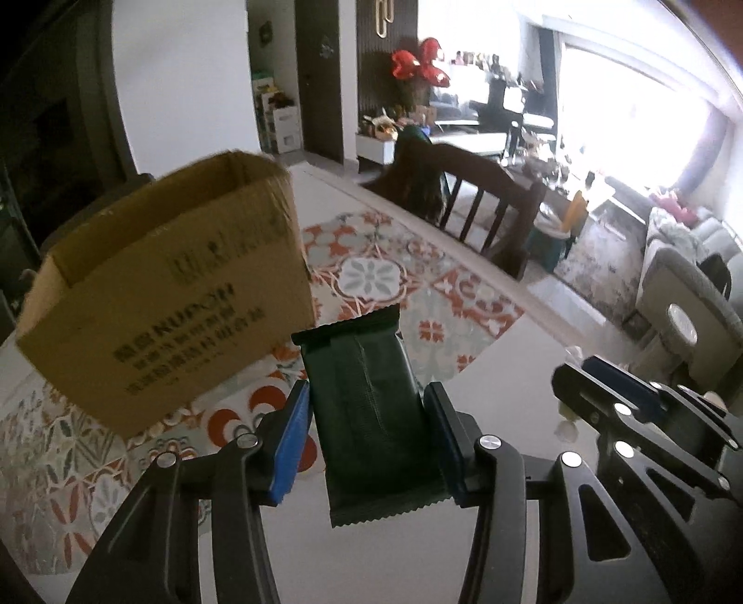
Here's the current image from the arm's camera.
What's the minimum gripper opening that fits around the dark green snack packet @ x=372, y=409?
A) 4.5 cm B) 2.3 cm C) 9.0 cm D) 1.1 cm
A

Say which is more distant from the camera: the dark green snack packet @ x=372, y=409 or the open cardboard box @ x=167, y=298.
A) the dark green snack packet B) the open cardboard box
B

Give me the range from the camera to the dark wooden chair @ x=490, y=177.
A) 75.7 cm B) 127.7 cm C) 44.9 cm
C

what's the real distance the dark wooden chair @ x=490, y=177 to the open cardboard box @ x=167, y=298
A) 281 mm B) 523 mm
B

